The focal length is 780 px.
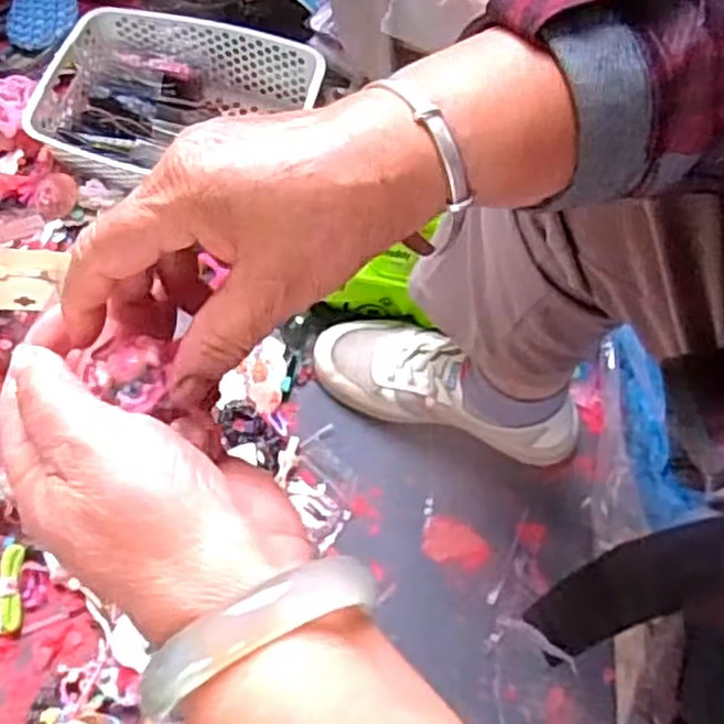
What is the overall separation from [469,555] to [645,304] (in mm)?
375

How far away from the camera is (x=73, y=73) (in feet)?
2.924

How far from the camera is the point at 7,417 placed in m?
0.265

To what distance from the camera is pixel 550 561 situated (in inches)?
30.07

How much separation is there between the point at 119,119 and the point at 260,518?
704mm

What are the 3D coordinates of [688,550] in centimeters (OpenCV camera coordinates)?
(12.0, 6.7, 34.1)

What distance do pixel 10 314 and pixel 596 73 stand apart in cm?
63.8

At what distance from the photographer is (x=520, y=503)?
775 millimetres

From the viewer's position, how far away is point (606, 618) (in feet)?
1.383

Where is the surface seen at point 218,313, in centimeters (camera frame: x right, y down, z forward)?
(-4.7, -1.6, 24.7)

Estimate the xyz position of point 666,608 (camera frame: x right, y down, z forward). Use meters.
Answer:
(0.119, 0.095, 0.368)

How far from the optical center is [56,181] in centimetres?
81.9

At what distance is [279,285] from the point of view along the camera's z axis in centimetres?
24.4

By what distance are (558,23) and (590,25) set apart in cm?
1.2

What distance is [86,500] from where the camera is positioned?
0.229 metres

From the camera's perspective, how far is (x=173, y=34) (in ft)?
2.782
